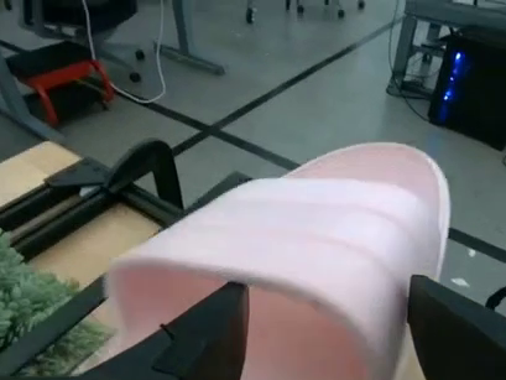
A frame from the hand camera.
I need to line up with the wide strap @ column 300, row 249. How far sideways?
8 millimetres left
Find how much the wide strap @ column 300, row 249 is above or below the end effector axis, per the wrist camera.
13 millimetres up
